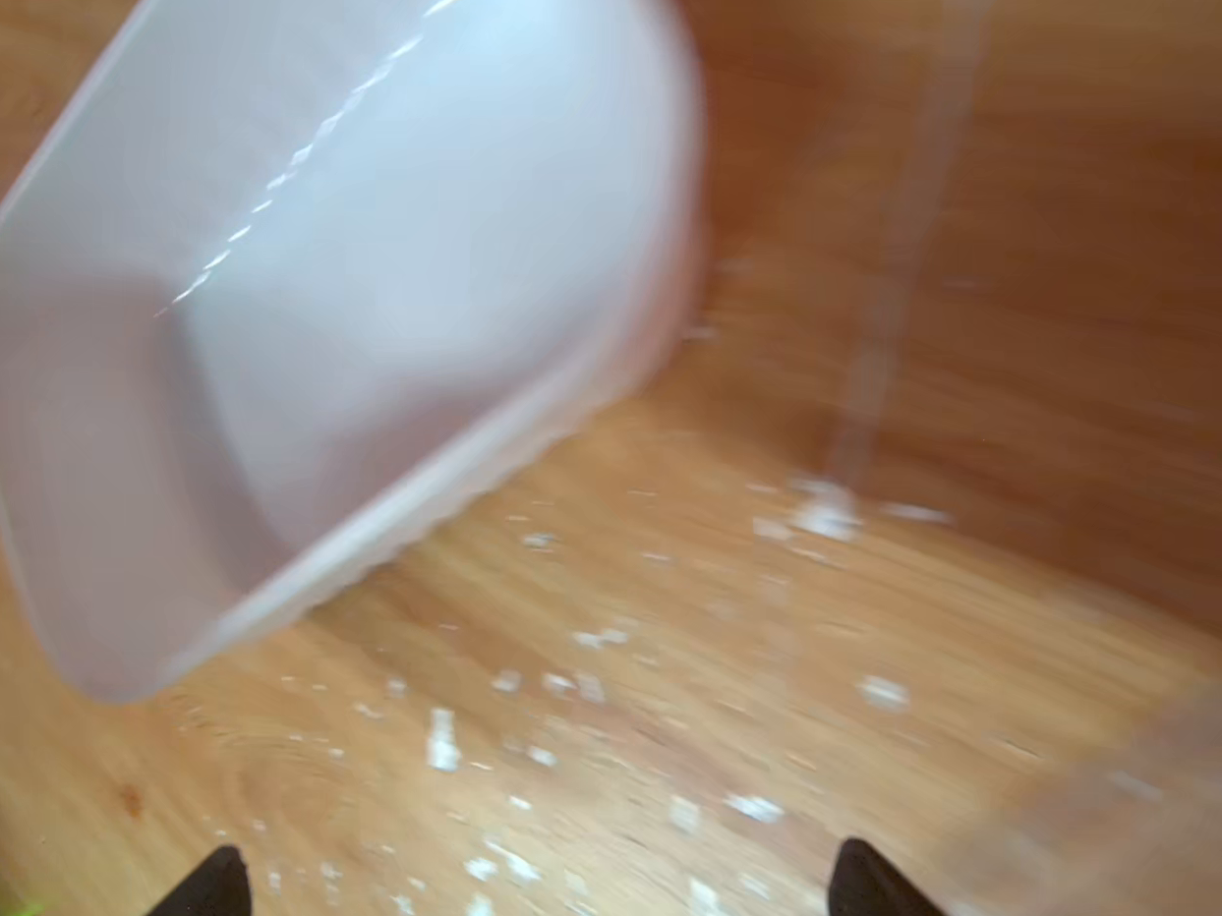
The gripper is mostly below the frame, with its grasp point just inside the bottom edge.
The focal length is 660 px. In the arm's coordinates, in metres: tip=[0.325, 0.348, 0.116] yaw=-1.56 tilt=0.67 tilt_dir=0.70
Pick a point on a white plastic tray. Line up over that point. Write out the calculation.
White plastic tray: pixel (338, 257)
Spot straight below the gripper: (712, 707)
Error right in the picture ≈ -0.133 m
Error up in the picture ≈ 0.138 m
Picture right, in the arm's axes = (cos(yaw), sin(yaw)) = (cos(-1.56), sin(-1.56)) = (0.011, -1.000)
Picture up, in the arm's axes = (-sin(yaw), cos(yaw)) = (1.000, 0.011)
Move = error right × picture right + error up × picture up = -0.133 × (0.011, -1.000) + 0.138 × (1.000, 0.011) = (0.137, 0.135) m
Target = tip + move = (0.325, 0.348) + (0.137, 0.135) = (0.462, 0.483) m
Distance to move = √(0.137² + 0.135²) = 0.192 m
Already lined up (within 0.02 m)? 0.192 ≥ 0.02, so no
